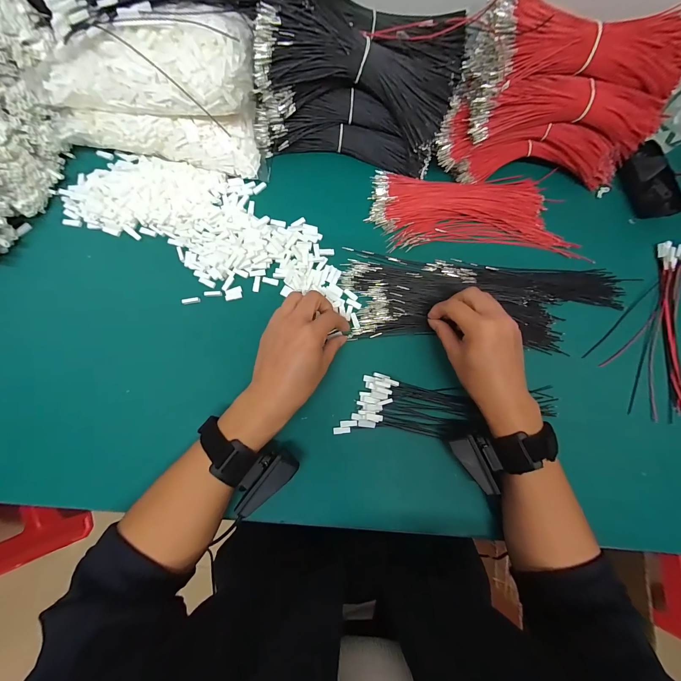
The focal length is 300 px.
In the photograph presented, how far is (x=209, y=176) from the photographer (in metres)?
0.388

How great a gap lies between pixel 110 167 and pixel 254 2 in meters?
0.254

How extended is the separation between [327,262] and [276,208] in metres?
0.102

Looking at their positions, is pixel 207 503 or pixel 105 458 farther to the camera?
pixel 105 458

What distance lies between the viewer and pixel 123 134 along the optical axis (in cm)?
35.1

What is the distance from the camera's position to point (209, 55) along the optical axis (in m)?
0.303

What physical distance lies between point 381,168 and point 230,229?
8.67 inches

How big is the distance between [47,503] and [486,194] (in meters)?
0.940

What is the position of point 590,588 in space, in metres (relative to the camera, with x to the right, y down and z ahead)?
(0.223, 0.221, 0.266)

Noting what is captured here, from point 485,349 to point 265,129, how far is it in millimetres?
370

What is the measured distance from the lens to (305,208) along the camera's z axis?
40.0 cm

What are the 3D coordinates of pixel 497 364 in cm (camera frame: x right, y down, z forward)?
(14.9, 2.3, 28.5)

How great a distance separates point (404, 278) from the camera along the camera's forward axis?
1.224 ft

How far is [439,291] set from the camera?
0.373m

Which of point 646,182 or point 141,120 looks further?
point 646,182

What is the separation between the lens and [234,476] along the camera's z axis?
0.913 ft

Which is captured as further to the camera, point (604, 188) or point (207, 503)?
point (604, 188)

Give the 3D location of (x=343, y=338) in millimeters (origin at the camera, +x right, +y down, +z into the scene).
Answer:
(4, -3, 359)

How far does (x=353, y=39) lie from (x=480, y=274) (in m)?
0.301

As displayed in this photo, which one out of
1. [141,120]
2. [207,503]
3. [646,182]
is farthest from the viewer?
[646,182]

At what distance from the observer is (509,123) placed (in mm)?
353

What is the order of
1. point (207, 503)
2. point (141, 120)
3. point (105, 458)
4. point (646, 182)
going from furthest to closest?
point (105, 458) > point (646, 182) > point (141, 120) > point (207, 503)

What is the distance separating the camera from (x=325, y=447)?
1.161 ft
